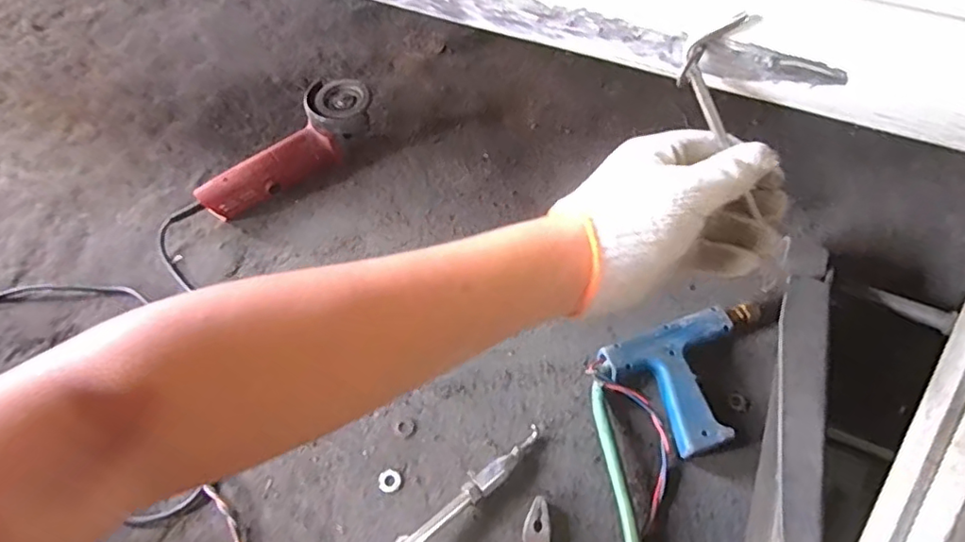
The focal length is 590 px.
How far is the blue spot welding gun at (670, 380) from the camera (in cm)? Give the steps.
Edges: (597, 369), (758, 309)
Real size: about 20.7 cm
Size in pixels = sqrt((758 - 597)^2 + (369 - 309)^2) = 172 px
Depth = focal length * real size / size in pixels = 590 * 20.7 / 172 = 71.0 cm
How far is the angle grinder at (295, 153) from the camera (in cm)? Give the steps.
Edges: (219, 219), (367, 85)
Real size: about 28.8 cm
Size in pixels = sqrt((367 - 219)^2 + (219 - 85)^2) = 200 px
Depth = focal length * real size / size in pixels = 590 * 28.8 / 200 = 85.0 cm
